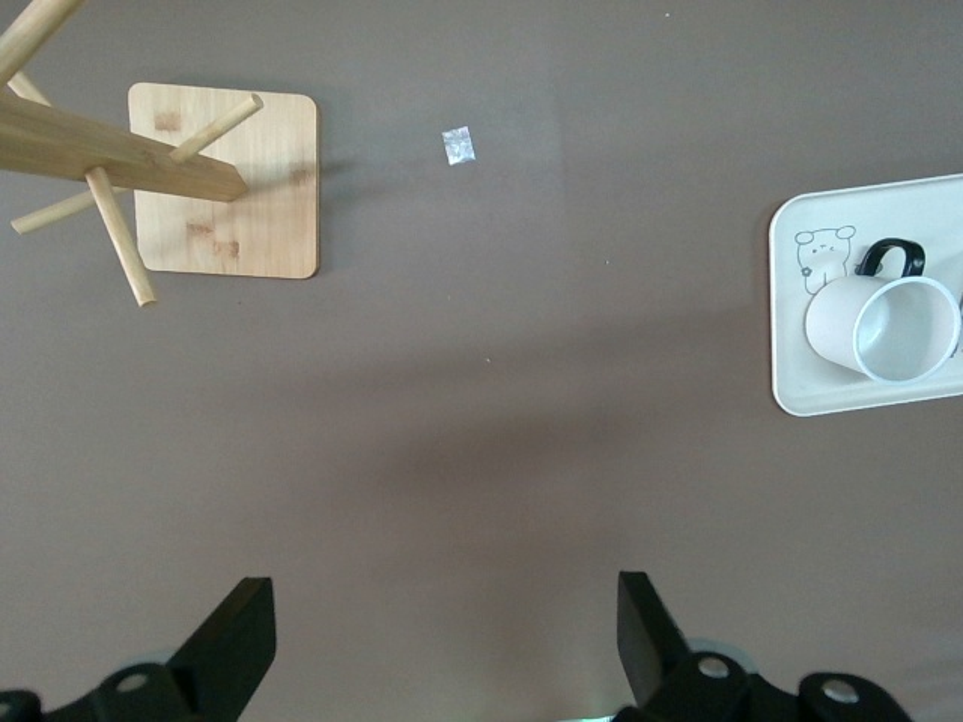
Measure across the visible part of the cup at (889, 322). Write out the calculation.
True size ≈ 11.0 cm
Edges: (848, 275), (932, 372)
Size in pixels = √((932 - 848)² + (372 - 275)²) = 128 px
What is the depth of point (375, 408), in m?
0.574
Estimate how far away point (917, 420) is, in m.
0.605
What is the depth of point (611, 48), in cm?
51.3
